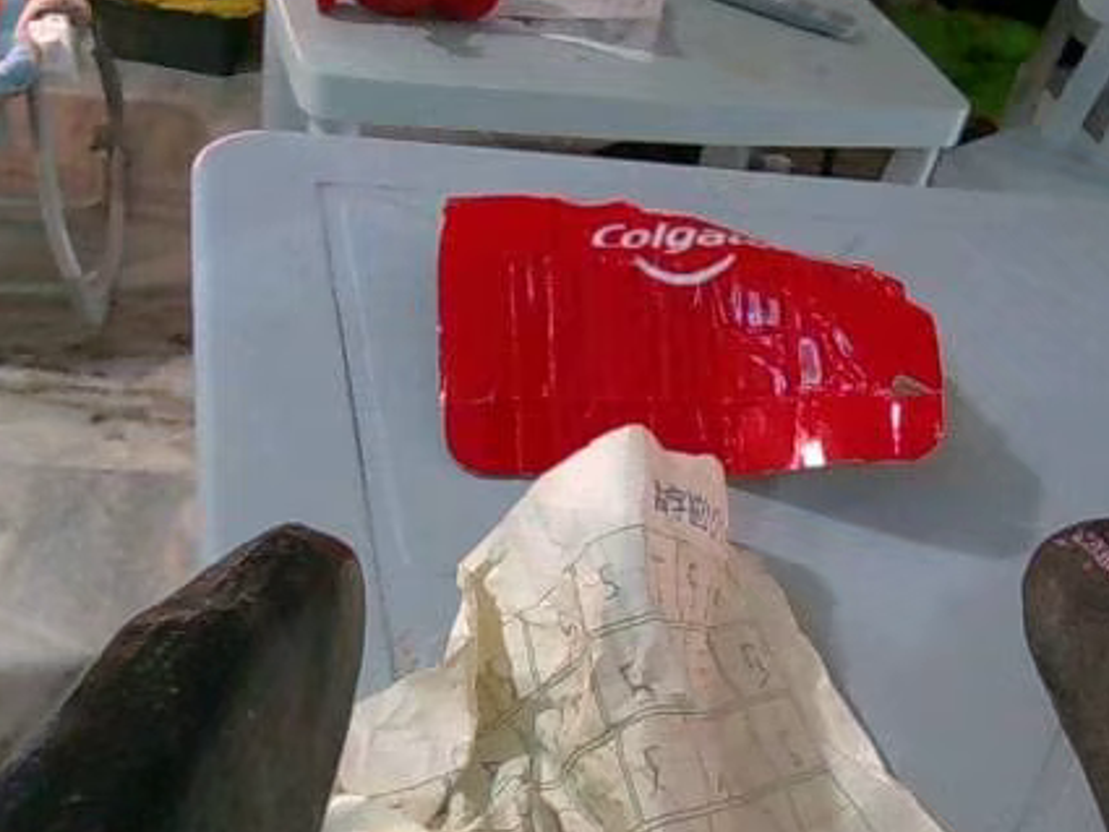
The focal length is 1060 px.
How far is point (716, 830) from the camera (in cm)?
16.1
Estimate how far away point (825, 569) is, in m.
0.228
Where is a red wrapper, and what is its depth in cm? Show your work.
Pixel: (591, 319)
Edge pixels: (442, 335), (935, 335)
Size in the image = 935 - 442 = 493 px
Real size ≈ 10.9 cm
Distance = focal length × real size / size in the image = 1060 × 10.9 / 493 = 23.4 cm
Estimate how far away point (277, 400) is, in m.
0.224
